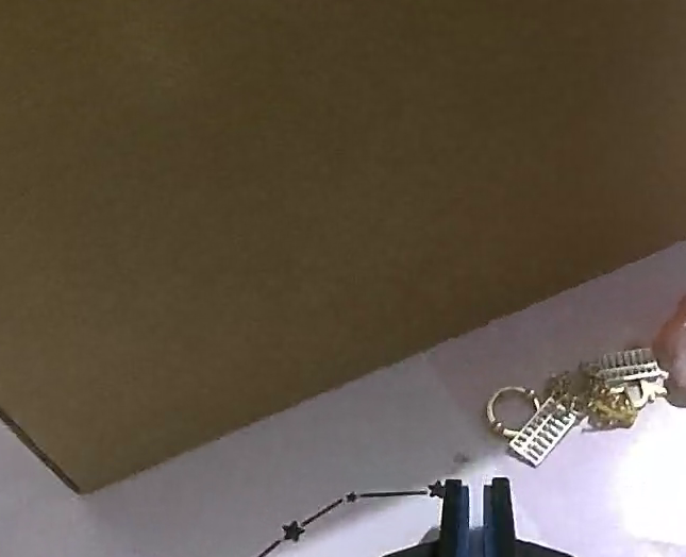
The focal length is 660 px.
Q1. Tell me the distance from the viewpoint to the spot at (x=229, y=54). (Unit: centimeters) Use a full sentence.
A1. In this image, the depth of the spot at (x=229, y=54) is roughly 8.7 centimeters.

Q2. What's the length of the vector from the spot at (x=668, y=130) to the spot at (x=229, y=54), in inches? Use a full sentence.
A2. The distance from the spot at (x=668, y=130) to the spot at (x=229, y=54) is 3.9 inches.

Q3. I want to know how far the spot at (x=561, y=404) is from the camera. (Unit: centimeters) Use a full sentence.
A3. From the viewpoint of this photo, the spot at (x=561, y=404) is 14.2 centimeters away.

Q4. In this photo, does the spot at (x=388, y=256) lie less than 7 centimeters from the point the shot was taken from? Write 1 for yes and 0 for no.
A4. 0

